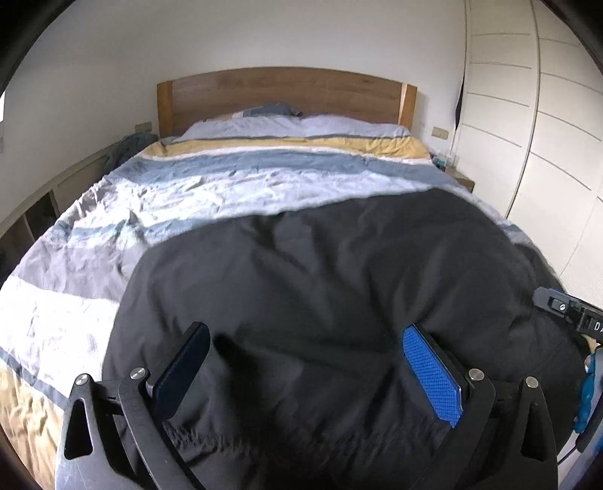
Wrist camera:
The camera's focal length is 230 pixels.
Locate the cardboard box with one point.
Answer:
Cardboard box not visible
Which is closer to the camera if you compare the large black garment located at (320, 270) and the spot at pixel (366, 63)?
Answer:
large black garment located at (320, 270)
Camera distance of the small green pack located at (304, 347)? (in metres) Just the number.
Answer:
No small green pack in this image
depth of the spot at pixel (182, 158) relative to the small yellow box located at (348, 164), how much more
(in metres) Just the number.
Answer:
Not visible
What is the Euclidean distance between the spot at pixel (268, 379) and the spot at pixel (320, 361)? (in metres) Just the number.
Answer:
0.027
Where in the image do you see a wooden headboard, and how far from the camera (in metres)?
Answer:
(286, 95), 1.265 metres
